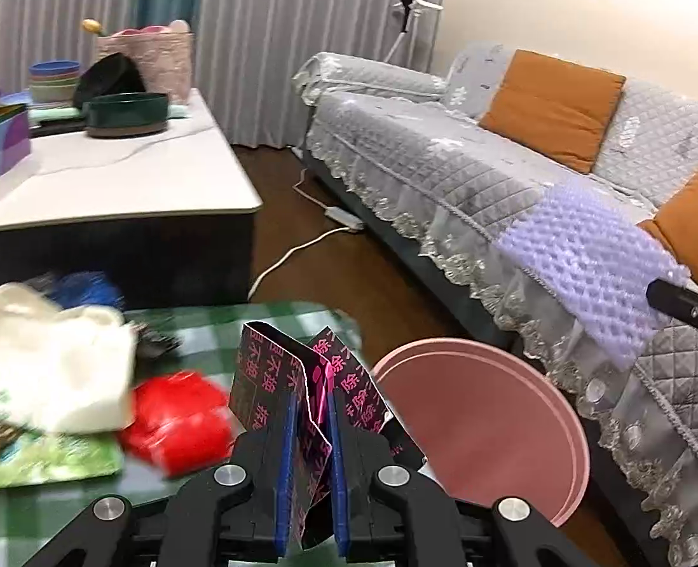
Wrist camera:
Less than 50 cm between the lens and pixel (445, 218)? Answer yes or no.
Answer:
No.
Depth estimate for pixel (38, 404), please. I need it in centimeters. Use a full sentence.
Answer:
Pixel (38, 404) has a depth from the camera of 18.4 cm.
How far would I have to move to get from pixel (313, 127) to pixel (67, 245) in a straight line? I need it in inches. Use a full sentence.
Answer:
The distance of pixel (313, 127) from pixel (67, 245) is about 58.7 in.
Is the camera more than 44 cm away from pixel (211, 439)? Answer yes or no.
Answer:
No.
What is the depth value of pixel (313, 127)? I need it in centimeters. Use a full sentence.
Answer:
The distance between the lens and pixel (313, 127) is 160.2 cm.
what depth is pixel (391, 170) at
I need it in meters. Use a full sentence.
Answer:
In camera coordinates, pixel (391, 170) has a depth of 1.067 m.
